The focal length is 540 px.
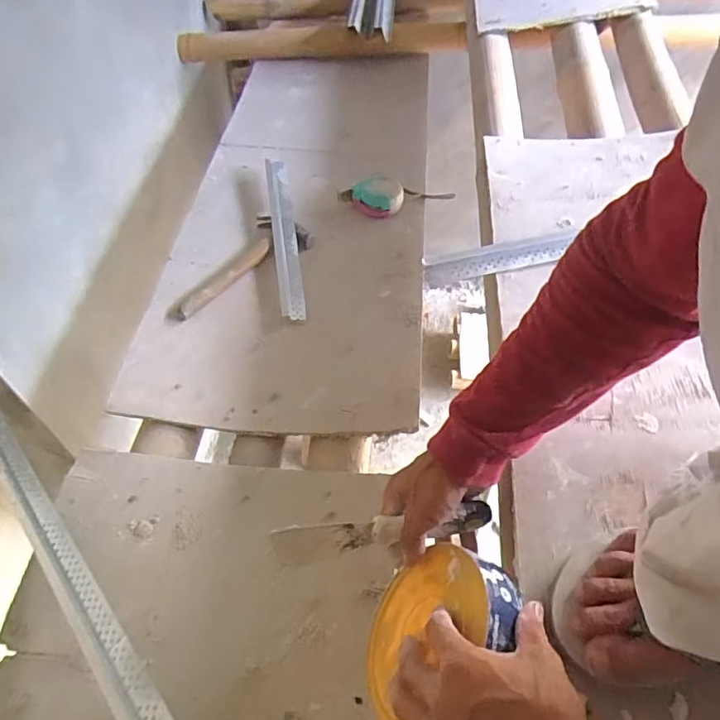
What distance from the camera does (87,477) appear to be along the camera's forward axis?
66.1 cm

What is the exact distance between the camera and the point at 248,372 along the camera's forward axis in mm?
776

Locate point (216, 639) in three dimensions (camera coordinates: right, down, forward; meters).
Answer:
(-0.151, 0.294, 0.568)

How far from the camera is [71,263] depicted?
946mm

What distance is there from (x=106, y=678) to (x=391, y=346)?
52.9 cm

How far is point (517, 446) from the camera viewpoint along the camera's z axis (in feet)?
1.420

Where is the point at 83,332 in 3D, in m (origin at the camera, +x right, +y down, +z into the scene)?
(-0.523, -0.052, 1.020)

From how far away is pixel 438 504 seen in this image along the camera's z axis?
0.442 metres

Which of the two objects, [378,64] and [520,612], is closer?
[520,612]

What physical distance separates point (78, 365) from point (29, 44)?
53.0 centimetres

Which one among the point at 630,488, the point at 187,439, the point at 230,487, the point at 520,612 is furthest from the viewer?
the point at 187,439

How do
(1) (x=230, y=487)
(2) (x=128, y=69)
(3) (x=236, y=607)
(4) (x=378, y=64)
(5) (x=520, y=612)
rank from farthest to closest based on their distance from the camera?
(4) (x=378, y=64) > (2) (x=128, y=69) > (1) (x=230, y=487) > (3) (x=236, y=607) > (5) (x=520, y=612)

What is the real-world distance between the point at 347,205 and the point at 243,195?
208mm

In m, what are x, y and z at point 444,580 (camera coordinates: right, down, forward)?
(0.071, 0.185, 0.452)

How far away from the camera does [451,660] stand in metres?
0.340

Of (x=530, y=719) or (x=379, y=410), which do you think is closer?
(x=530, y=719)

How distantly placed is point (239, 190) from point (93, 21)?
0.422 meters

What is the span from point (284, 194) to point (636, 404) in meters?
0.724

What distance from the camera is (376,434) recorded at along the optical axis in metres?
0.716

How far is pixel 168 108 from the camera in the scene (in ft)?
4.535

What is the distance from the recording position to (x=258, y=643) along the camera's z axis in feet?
1.853

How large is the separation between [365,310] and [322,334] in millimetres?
84

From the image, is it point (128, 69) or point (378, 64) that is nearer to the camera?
point (128, 69)
